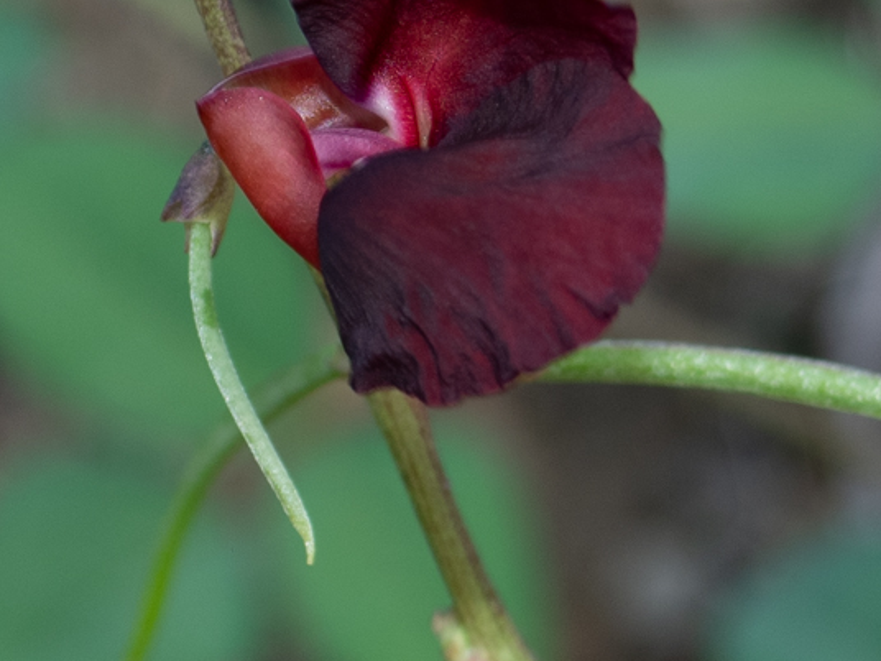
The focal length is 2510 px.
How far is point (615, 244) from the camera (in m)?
0.114
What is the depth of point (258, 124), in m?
0.119
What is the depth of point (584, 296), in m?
0.113
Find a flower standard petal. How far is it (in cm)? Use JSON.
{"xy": [436, 2], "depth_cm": 12.2}
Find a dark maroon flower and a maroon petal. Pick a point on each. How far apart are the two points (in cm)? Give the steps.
Dark maroon flower: pixel (446, 142), depth: about 12.1 cm
Maroon petal: pixel (497, 235), depth: about 11.6 cm
Offset across the image: about 0.5 cm
Depth offset = 12.1 - 11.6 = 0.5 cm
Distance = sqrt(offset across the image^2 + depth offset^2) = sqrt(0.5^2 + 0.5^2) = 0.7 cm
